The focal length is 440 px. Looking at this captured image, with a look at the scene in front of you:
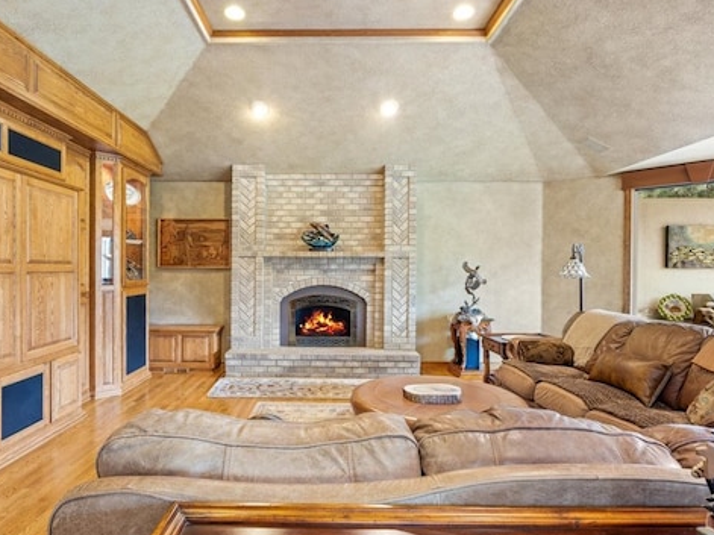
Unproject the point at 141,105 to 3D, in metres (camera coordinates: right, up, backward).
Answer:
(-2.18, 1.63, -4.28)

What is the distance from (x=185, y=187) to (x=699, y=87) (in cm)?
537

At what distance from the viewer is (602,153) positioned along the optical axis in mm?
5192

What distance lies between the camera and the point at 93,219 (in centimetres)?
409

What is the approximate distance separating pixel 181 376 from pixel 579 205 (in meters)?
5.38

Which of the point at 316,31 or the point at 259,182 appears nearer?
the point at 316,31

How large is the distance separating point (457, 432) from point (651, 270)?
7.49 meters

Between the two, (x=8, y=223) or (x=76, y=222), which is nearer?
(x=8, y=223)

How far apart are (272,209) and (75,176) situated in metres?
2.44

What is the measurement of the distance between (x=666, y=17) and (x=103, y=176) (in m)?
4.79

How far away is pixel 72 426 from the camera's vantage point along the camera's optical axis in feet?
11.1

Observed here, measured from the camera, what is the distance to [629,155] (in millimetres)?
5052

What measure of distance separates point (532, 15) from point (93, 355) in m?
4.86

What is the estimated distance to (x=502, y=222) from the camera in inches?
241

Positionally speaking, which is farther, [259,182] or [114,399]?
[259,182]

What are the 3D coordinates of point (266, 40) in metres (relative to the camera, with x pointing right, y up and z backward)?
(-0.82, 2.02, -3.88)

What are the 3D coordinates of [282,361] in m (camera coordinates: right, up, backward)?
(-0.91, -1.13, -5.22)

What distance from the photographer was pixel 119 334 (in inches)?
172

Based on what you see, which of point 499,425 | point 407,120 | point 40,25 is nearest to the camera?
point 499,425

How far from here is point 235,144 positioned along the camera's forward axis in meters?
5.15

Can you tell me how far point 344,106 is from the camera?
470cm

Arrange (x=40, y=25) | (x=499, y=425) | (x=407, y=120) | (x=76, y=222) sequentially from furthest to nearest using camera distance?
(x=407, y=120)
(x=76, y=222)
(x=40, y=25)
(x=499, y=425)

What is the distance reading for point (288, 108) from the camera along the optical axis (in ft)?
15.3
